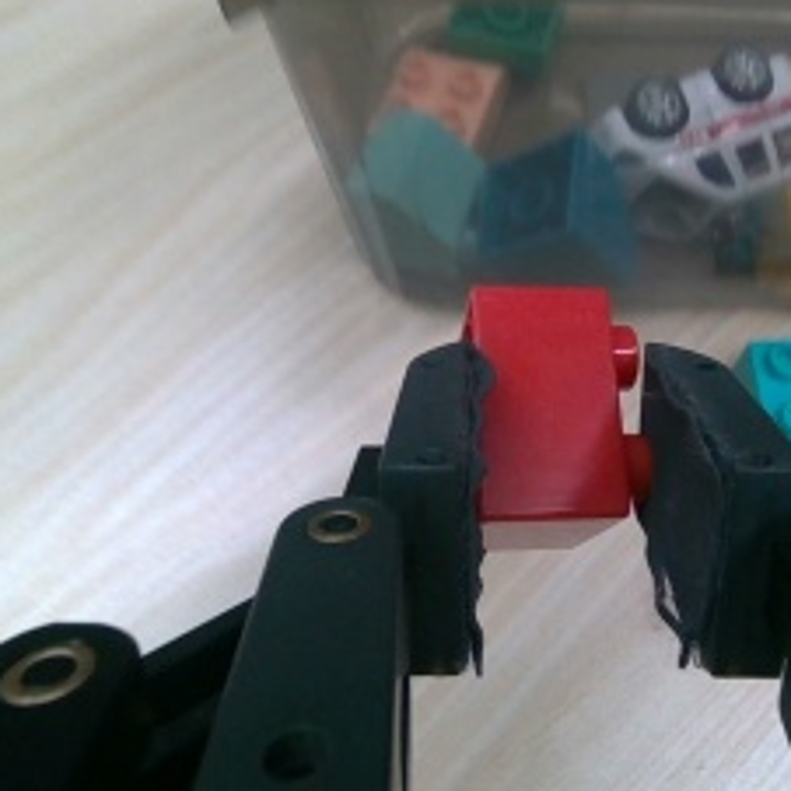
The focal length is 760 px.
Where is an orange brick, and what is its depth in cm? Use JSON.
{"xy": [449, 85], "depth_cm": 13.8}
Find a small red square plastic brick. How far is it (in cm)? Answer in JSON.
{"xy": [561, 460], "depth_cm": 10.2}
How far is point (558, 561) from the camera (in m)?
0.193
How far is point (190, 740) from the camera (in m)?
0.063
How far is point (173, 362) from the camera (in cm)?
21.7
